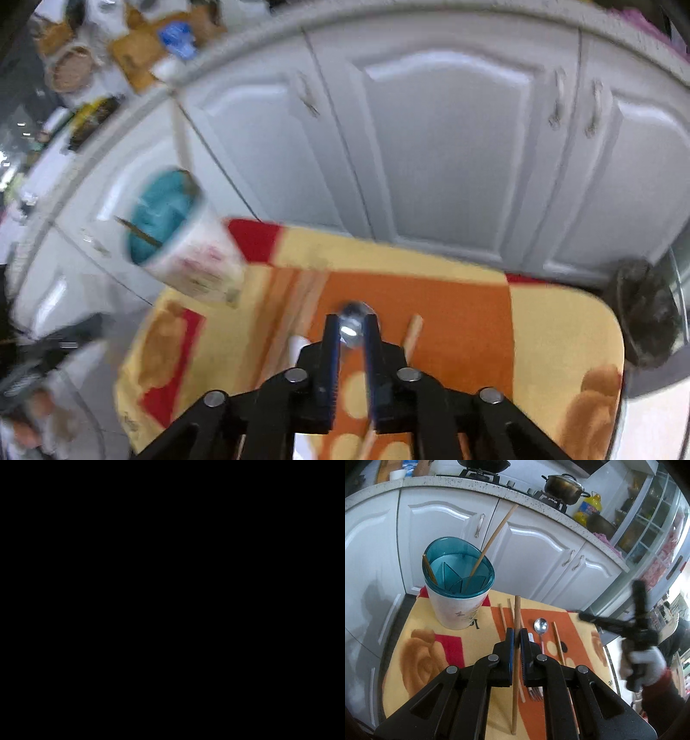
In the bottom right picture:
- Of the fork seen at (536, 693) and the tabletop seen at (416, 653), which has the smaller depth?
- The tabletop.
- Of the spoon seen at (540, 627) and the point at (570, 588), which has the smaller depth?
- The spoon seen at (540, 627).
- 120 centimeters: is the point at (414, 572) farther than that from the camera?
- No.
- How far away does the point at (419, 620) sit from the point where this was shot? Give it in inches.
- 8.7 inches.
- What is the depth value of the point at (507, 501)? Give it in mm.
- 394 millimeters.
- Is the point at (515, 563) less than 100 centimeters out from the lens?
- Yes.
